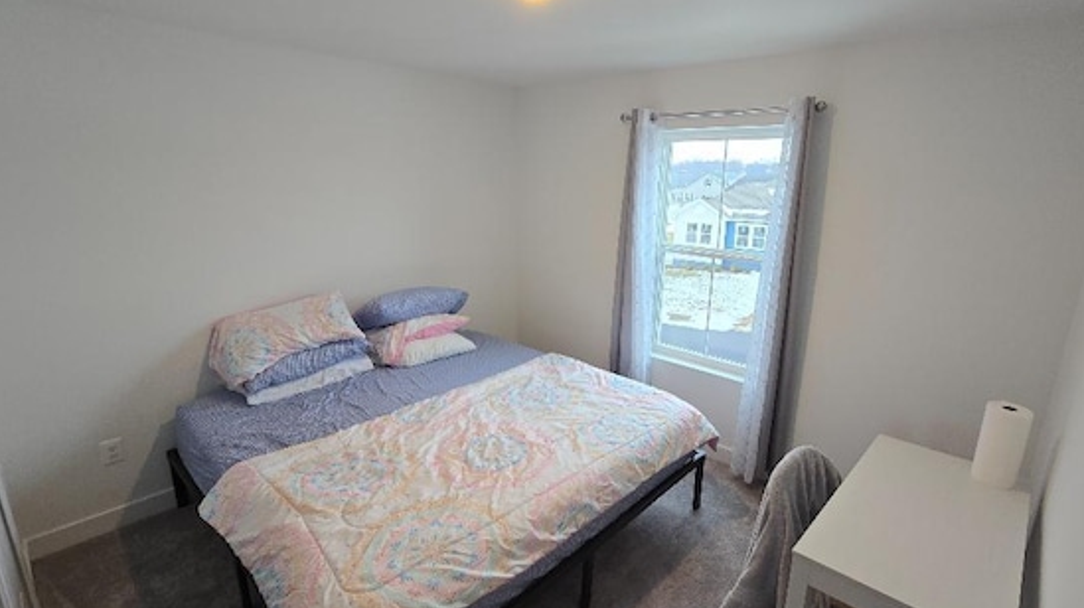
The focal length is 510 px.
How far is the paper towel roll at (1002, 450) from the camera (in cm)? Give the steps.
Edge pixels: (1011, 402), (991, 486)
Physical size: about 30.1 cm
Size in the image = sqrt((1011 - 991)^2 + (486 - 402)^2) = 86 px
Depth = focal length * physical size / size in the image = 510 * 30.1 / 86 = 178.5 cm
